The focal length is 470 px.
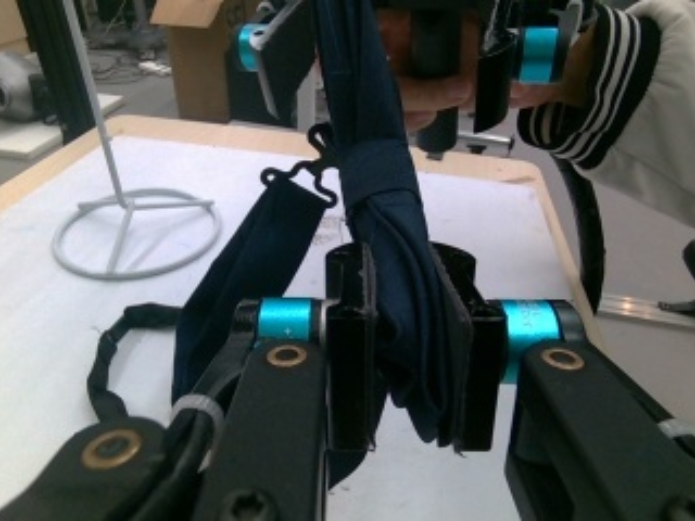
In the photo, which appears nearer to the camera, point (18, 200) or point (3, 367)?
point (3, 367)

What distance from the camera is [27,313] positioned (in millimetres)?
330

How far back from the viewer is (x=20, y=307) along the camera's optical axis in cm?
33.5

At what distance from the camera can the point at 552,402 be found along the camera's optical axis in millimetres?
61

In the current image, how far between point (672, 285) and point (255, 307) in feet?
5.780

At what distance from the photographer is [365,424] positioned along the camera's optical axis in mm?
83

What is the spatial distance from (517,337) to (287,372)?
3.7cm

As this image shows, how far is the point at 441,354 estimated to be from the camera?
0.087 metres

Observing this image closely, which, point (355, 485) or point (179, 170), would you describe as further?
point (179, 170)

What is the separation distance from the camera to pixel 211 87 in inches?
85.37

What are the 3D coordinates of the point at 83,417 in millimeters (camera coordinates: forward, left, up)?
(268, 150, -90)

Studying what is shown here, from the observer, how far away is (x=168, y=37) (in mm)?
2027

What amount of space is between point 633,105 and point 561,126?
0.039 meters

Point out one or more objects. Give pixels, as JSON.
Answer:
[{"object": "small hook", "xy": [307, 172]}]

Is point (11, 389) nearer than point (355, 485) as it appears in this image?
No

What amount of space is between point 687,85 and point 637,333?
50.28 inches

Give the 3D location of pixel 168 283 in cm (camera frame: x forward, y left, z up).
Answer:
(36.4, 13.8, -1.8)

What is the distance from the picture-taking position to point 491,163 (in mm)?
590
